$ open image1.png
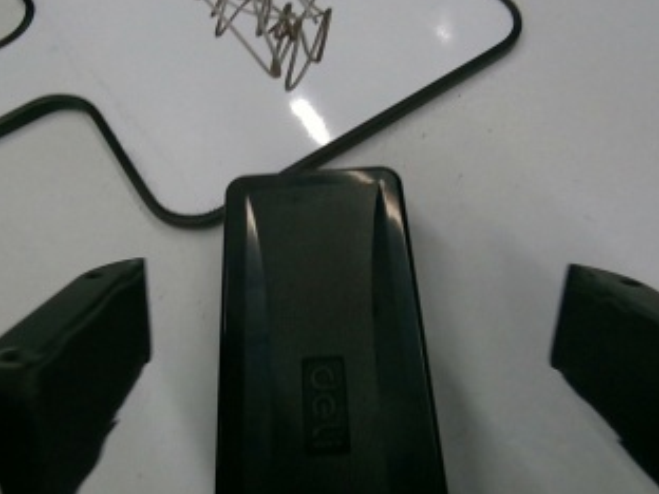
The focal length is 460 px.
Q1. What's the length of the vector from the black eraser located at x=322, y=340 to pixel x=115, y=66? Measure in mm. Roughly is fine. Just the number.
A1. 141

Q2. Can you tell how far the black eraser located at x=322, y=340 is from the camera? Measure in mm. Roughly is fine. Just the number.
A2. 108

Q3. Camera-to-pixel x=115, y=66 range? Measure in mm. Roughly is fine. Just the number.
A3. 175

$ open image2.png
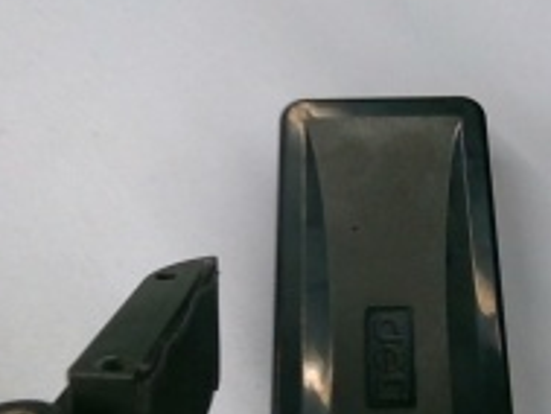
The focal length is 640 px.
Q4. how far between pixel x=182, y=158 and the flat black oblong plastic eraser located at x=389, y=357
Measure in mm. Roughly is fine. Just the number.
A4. 93

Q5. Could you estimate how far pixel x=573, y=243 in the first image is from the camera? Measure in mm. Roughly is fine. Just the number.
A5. 148

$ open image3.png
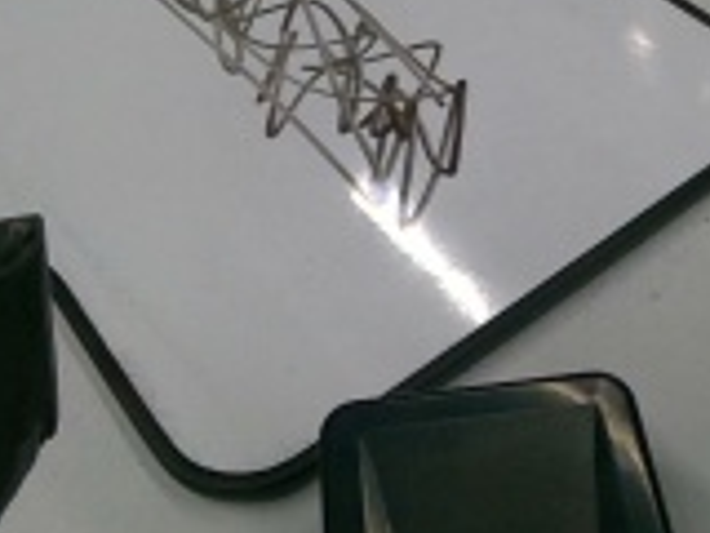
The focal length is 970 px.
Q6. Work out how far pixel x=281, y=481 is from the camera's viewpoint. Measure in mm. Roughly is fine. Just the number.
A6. 172

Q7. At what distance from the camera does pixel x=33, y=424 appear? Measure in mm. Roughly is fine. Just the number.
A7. 85

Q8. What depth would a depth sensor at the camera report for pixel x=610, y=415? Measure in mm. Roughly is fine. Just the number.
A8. 145

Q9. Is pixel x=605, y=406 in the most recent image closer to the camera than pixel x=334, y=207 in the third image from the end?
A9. no

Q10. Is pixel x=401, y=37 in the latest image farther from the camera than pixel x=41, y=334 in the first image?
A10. yes

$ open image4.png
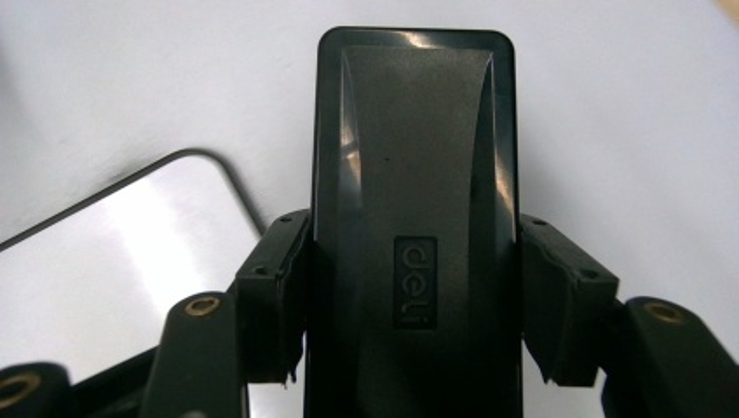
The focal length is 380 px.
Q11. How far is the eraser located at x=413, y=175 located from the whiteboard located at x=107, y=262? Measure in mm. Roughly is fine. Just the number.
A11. 149

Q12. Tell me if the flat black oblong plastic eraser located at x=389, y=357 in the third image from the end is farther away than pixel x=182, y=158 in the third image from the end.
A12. no

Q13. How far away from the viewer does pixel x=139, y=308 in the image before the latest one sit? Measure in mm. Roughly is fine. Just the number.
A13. 196

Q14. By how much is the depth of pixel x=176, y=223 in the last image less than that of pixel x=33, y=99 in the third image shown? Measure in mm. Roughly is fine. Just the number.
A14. 72

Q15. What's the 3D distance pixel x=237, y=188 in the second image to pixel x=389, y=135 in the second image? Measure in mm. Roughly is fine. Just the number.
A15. 49

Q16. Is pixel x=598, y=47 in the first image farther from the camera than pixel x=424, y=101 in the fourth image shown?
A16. yes

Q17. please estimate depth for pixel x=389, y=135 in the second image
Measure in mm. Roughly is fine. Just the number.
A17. 146

